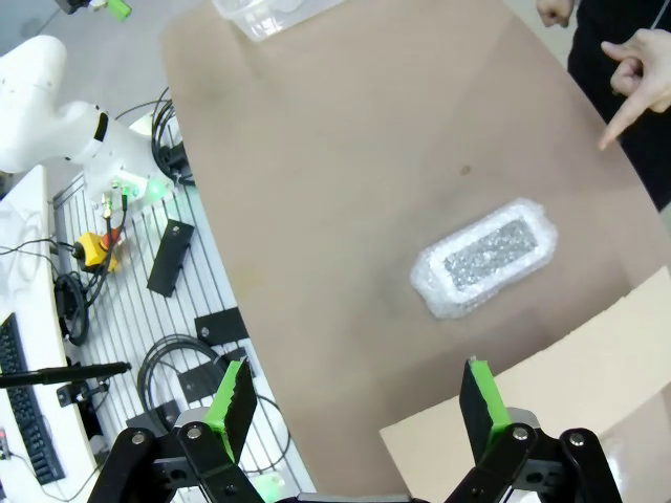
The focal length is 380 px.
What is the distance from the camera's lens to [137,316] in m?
0.718

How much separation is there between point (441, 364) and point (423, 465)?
0.489 ft

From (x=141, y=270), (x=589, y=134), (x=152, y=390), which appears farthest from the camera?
(x=141, y=270)

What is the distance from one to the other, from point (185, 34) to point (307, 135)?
402 millimetres

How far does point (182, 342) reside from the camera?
65.4cm

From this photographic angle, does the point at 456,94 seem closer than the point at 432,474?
No

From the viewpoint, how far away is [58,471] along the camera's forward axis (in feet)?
2.083

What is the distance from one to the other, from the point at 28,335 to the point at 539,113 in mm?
1150

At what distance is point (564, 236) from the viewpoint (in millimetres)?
428

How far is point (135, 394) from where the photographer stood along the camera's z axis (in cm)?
69.5

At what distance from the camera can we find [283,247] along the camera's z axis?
0.511m

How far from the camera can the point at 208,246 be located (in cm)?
70.6

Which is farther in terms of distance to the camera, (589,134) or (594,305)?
(589,134)

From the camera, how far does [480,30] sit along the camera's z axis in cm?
49.7

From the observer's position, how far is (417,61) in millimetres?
512

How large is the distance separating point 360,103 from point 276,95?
5.38 inches

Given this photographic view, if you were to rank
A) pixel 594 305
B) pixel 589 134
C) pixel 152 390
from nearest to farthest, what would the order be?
pixel 594 305, pixel 589 134, pixel 152 390

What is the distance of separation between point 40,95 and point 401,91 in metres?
0.566

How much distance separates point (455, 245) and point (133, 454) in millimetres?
384

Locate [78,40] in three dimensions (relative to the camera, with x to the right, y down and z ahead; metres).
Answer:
(-2.047, -1.743, 2.151)

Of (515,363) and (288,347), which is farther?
(288,347)

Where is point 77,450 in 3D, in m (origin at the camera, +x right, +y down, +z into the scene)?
(-0.582, 0.428, 0.637)

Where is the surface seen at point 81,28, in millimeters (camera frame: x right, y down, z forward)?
(-2084, -1891, 2186)
